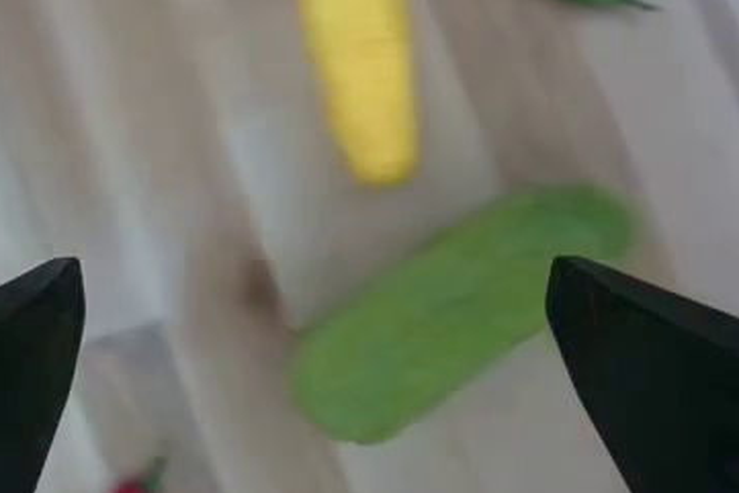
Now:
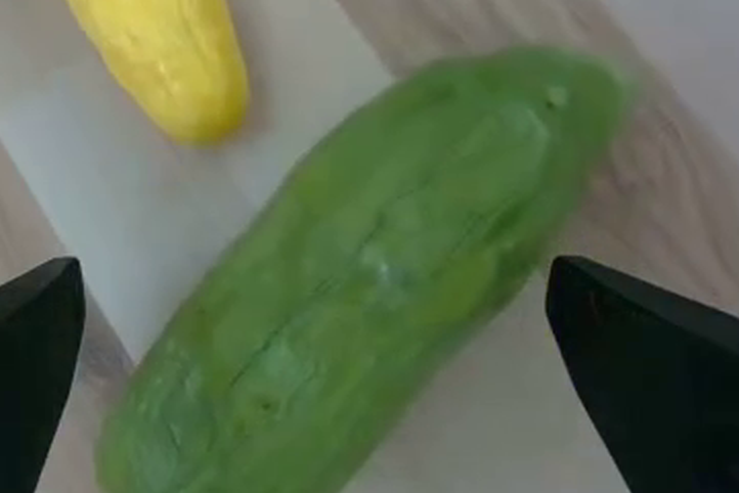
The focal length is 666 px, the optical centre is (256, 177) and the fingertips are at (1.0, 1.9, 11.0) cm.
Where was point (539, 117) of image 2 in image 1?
[596, 236]
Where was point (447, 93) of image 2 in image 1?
[547, 206]
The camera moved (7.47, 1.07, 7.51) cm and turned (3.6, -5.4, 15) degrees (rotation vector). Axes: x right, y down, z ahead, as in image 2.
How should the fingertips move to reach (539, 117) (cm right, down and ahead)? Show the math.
Match in image 1: (596, 236)
Lens distortion: small
With the camera's turn undone = (596, 236) rotated by (-3.6, 5.4, -15) degrees = (690, 178)
Parallax in x = 690 - 539 = 151 px
Pixels from centre = 690 - 256 = 434 px
Depth = (focal length × move right - pixels from centre × move ahead) / parallax = (666 × 7.47 - 434 × 7.51) / 151 = (4975.02 - 3259.34) / 151 = 1715.68 / 151 = 11.4 cm
Right of the camera = (x - centre x) × depth / focal length = (539 - 256) × 11.4 / 666 = 4.8 cm
Down from the camera = (y - centre y) × depth / focal length = (117 - 177) × 11.4 / 666 = -1.0 cm
Offset = (right, down, depth) - fingertips = (4.8, -1.0, 11.4) - (1.0, 1.9, 11.0) = (3.8, -2.9, 0.4) cm
Between the fingers? no
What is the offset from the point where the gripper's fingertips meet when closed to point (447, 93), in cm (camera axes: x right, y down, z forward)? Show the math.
Match in image 1: (547, 206)
Lens distortion: small
With the camera's turn undone = (547, 206) rotated by (-3.6, 5.4, -15) degrees = (628, 161)
Parallax in x = 628 - 447 = 181 px
Pixels from centre = 628 - 256 = 372 px
Depth = (focal length × move right - pixels from centre × move ahead) / parallax = (666 × 7.47 - 372 × 7.51) / 181 = (4975.02 - 2793.72) / 181 = 2181.3 / 181 = 12.1 cm
Right of the camera = (x - centre x) × depth / focal length = (447 - 256) × 12.1 / 666 = 3.5 cm
Down from the camera = (y - centre y) × depth / focal length = (93 - 177) × 12.1 / 666 = -1.5 cm
Offset = (right, down, depth) - fingertips = (3.5, -1.5, 12.1) - (1.0, 1.9, 11.0) = (2.5, -3.4, 1.1) cm
Between the fingers? no
